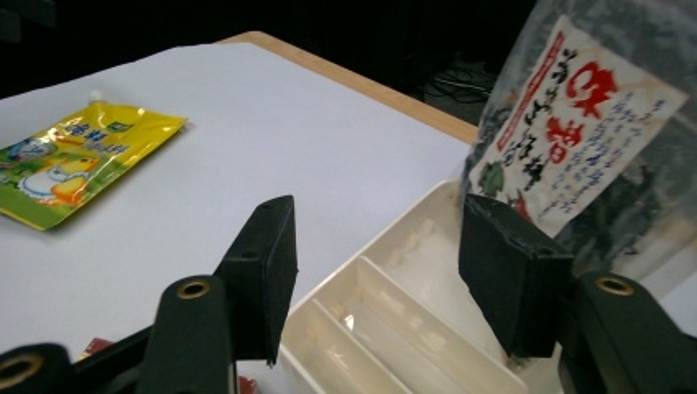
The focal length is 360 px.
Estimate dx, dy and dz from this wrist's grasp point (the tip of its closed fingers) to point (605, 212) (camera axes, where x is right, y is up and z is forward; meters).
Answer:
(0.107, -0.001, 0.047)

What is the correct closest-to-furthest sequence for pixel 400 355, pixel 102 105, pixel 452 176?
pixel 400 355 < pixel 452 176 < pixel 102 105

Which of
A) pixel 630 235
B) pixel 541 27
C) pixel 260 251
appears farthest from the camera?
pixel 541 27

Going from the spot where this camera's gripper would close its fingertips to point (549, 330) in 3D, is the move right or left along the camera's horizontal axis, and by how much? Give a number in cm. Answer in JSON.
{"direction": "right", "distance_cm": 3.3}

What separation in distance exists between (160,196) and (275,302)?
13.73 inches

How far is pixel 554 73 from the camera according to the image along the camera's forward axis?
200 millimetres

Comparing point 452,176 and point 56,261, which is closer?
point 56,261

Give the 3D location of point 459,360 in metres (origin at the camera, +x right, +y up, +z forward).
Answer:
(0.071, -0.105, 0.227)

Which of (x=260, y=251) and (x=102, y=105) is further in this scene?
(x=102, y=105)

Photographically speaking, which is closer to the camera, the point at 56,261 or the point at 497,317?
the point at 497,317

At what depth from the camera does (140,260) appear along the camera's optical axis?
0.32m

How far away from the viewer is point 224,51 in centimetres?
61.7

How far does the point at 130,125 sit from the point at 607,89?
48.5 cm

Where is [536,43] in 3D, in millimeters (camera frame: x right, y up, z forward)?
(118, 96, 222)

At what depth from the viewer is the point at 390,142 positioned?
0.46 metres

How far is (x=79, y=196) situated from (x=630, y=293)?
0.42m

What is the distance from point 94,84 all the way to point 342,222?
44.6 cm

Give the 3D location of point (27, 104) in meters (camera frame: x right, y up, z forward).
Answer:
(-0.432, 0.125, 0.478)

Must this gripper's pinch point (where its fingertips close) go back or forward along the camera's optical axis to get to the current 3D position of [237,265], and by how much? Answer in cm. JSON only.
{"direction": "back", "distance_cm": 4.4}

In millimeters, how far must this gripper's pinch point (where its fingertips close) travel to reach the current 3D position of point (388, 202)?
271

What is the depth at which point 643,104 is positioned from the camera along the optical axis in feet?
0.48

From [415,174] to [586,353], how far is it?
35.6 centimetres

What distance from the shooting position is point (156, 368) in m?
0.05

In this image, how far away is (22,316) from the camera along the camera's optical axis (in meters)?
0.28

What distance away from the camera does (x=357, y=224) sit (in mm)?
358

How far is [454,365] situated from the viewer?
0.24m

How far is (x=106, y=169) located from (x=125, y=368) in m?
0.39
